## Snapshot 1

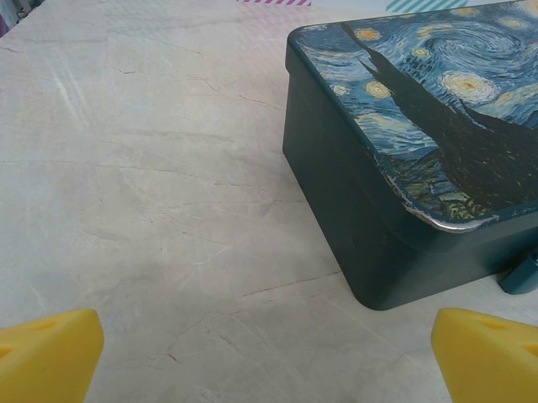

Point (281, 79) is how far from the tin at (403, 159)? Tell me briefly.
~188 mm
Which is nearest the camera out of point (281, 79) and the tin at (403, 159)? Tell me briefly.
The tin at (403, 159).
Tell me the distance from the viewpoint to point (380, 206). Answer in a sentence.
The depth is 112 mm.
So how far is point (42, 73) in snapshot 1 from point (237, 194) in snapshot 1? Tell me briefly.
Roughly 210 mm.
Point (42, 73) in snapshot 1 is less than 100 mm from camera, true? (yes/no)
No
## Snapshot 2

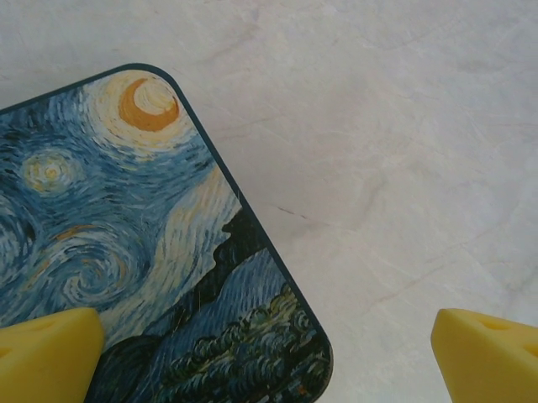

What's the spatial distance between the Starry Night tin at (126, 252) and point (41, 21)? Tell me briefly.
Close to 169 mm.
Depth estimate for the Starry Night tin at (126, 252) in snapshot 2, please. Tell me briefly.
Roughly 108 mm from the viewpoint.
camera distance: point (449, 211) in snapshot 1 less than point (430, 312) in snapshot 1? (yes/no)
Yes
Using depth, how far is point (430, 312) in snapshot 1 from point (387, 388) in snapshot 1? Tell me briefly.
Roughly 42 mm in a straight line.
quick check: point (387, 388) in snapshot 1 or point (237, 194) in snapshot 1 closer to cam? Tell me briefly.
Should be point (387, 388) in snapshot 1.
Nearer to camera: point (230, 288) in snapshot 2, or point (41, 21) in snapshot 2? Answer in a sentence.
Point (230, 288) in snapshot 2 is closest.
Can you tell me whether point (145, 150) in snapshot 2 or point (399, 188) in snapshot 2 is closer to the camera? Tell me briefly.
Point (145, 150) in snapshot 2, it seems.
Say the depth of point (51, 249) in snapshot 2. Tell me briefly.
Approximately 105 mm.
